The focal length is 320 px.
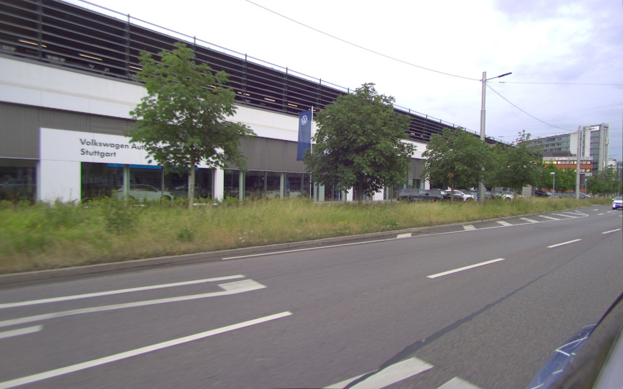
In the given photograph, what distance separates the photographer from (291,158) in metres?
32.3

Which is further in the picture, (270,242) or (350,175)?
(350,175)

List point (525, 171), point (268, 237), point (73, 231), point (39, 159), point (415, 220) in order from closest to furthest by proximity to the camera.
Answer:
point (73, 231) < point (268, 237) < point (415, 220) < point (39, 159) < point (525, 171)

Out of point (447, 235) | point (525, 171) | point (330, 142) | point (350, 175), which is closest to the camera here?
point (447, 235)

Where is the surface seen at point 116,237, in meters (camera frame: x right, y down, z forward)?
(-4.30, 1.02, 7.25)

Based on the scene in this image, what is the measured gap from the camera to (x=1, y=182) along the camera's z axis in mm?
34547

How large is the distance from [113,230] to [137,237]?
1.04 meters

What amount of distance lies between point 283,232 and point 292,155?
22975mm

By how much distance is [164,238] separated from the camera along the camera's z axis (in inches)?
305

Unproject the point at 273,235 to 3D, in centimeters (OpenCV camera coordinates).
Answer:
(-96, 123, 921)

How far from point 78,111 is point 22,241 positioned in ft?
57.7

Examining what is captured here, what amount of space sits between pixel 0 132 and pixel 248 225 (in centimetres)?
1795

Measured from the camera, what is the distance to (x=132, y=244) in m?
7.02

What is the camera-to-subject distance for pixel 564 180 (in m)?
75.4

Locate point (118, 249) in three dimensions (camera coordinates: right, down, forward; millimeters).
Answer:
(-3927, 1178, 6693)

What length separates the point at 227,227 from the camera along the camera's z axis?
351 inches

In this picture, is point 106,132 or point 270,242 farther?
point 106,132

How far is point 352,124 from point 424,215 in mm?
5564

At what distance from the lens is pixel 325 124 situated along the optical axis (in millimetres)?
17000

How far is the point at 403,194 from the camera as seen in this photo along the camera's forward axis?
111 ft

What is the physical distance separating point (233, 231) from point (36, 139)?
57.9 ft

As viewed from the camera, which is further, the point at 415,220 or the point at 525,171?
the point at 525,171

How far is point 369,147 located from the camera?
17.5 metres
